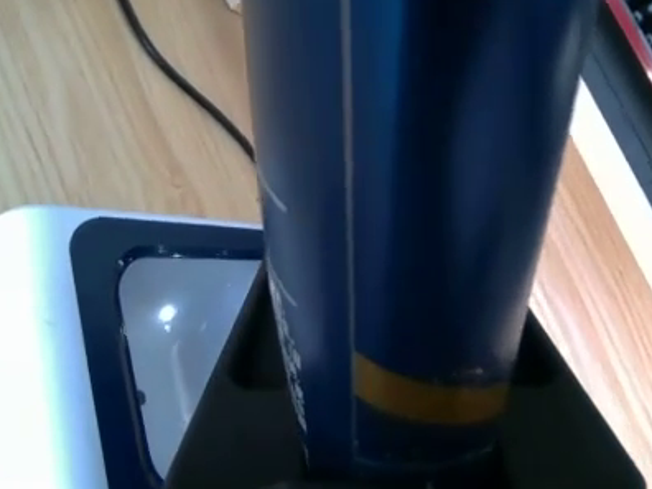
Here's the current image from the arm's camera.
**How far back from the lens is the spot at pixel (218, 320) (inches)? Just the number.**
6.8

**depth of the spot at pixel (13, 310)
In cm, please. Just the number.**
13.1

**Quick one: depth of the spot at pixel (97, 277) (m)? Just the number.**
0.148

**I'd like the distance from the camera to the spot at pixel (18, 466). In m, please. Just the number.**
0.120

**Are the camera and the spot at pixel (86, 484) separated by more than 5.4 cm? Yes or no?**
yes

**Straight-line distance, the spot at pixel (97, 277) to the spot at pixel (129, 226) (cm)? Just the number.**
2.1

